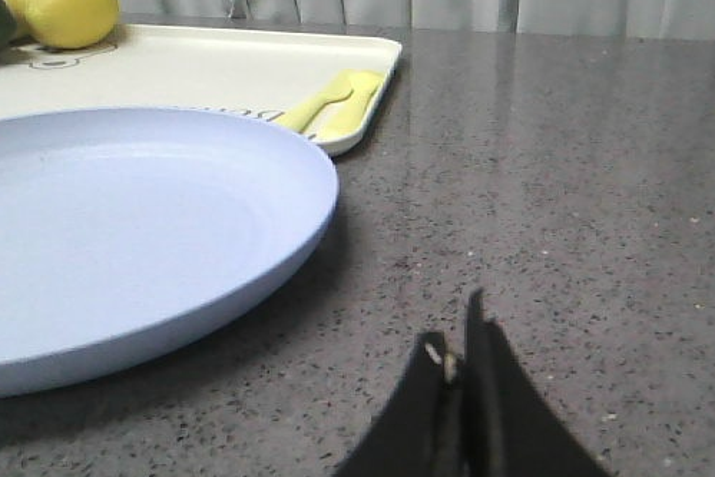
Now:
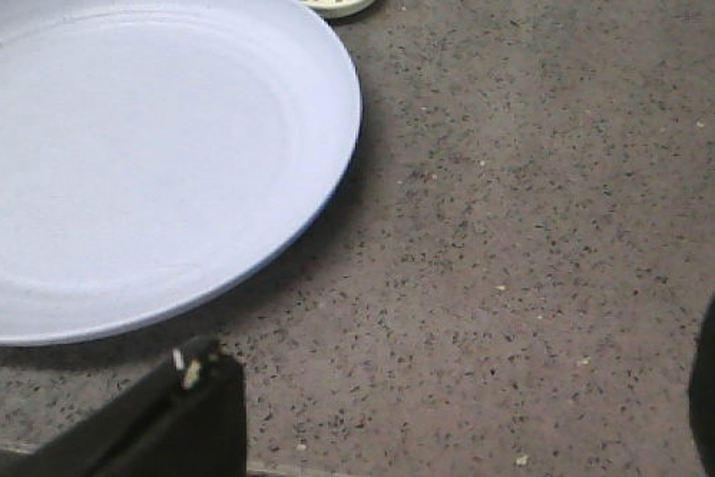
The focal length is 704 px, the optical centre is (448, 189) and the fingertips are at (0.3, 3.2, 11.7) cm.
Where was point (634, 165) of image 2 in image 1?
[632, 251]
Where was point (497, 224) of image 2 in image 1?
[492, 300]
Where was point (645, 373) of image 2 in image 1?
[687, 426]
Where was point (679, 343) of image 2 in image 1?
out of view
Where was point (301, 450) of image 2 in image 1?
out of view
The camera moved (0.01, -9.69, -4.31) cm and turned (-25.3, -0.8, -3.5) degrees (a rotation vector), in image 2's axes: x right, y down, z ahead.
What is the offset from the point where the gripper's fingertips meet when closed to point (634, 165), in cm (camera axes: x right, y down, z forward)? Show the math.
Match in image 1: (632, 251)
Lens distortion: small
Without the rotation = (632, 251) rotated by (25.3, 0.8, 3.5) degrees = (659, -58)
Disparity in y = -58 - 165 = -223 px
Pixels from centre = -58 - 189 = -247 px
Depth = (focal length * move down - pixels from centre * move ahead) / disparity = (704 * (-9.69) - (-247) * (-4.31)) / (-223) = (-6821.76 - 1064.57) / (-223) = -7886.33 / (-223) = 35.4 cm
Right of the camera = (x - centre x) * depth / focal length = (634 - 448) * 35.4 / 704 = 9.4 cm
Down from the camera = (y - centre y) * depth / focal length = (165 - 189) * 35.4 / 704 = -1.2 cm
Offset = (right, down, depth) - fingertips = (9.4, -1.2, 35.4) - (0.3, 3.2, 11.7) = (9.1, -4.4, 23.7) cm
If I closed now, would that point be between the fingertips? no
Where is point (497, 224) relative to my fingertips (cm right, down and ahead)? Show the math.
Match in image 1: (492, 300)
Lens distortion: small
Without the rotation = (492, 300) rotated by (25.3, 0.8, 3.5) degrees = (506, -14)
Disparity in y = -14 - 224 = -238 px
Pixels from centre = -14 - 189 = -203 px
Depth = (focal length * move down - pixels from centre * move ahead) / disparity = (704 * (-9.69) - (-203) * (-4.31)) / (-238) = (-6821.76 - 874.93) / (-238) = -7696.69 / (-238) = 32.3 cm
Right of the camera = (x - centre x) * depth / focal length = (497 - 448) * 32.3 / 704 = 2.2 cm
Down from the camera = (y - centre y) * depth / focal length = (224 - 189) * 32.3 / 704 = 1.6 cm
Offset = (right, down, depth) - fingertips = (2.2, 1.6, 32.3) - (0.3, 3.2, 11.7) = (1.9, -1.6, 20.6) cm
If I closed now, would that point be between the fingertips? no
